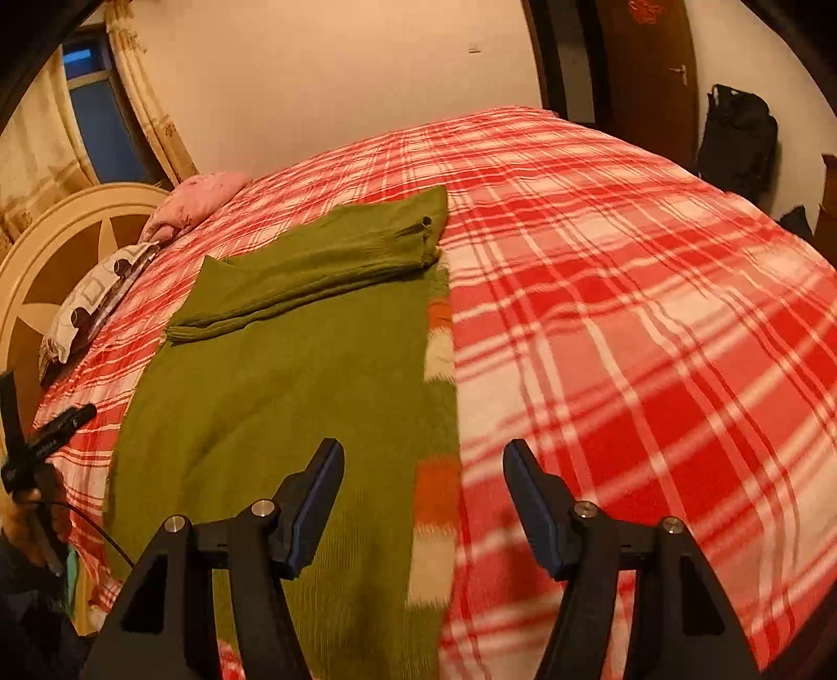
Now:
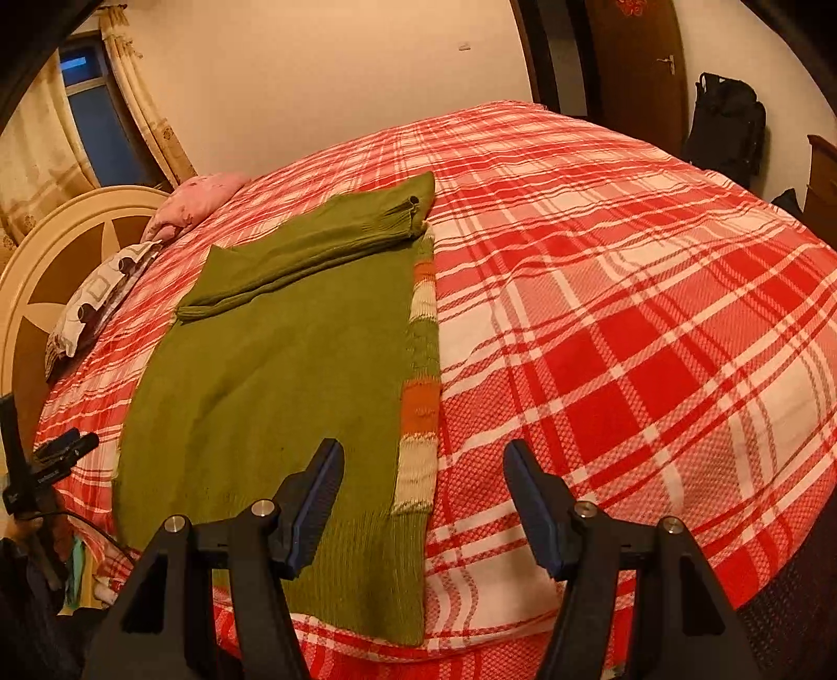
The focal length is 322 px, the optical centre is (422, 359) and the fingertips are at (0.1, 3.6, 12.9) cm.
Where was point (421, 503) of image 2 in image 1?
[438, 601]
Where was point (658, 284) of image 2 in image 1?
[704, 351]
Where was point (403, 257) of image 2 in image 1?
[414, 290]
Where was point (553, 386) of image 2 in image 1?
[589, 478]
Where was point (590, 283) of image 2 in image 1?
[630, 345]
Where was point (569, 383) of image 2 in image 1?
[606, 475]
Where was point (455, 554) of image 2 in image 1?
[471, 647]
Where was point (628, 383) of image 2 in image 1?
[668, 478]
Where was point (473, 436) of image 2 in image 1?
[495, 532]
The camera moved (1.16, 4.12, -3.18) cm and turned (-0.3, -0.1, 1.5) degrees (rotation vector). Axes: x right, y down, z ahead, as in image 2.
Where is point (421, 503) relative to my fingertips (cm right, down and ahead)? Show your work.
Same point in image 1: (438, 601)
Lens distortion: too large to triangulate
Depth ≈ 15.9 cm
Right of the camera ≈ 0.0 cm
Down from the camera ≈ 7.7 cm
From the fingertips = (right, down, depth) − fingertips = (0.0, 7.7, 15.9) − (0.1, 3.6, 12.9) = (-0.1, 4.1, 3.0) cm
Is that point where the fingertips would close? no
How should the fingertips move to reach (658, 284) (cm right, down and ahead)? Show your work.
Same point in image 1: (704, 351)
Lens distortion: too large to triangulate
Depth ≈ 17.3 cm
Right of the camera ≈ 16.2 cm
Down from the camera ≈ -5.2 cm
From the fingertips = (right, down, depth) − fingertips = (16.2, -5.2, 17.3) − (0.1, 3.6, 12.9) = (16.1, -8.8, 4.4) cm
Is that point where the fingertips would close? no
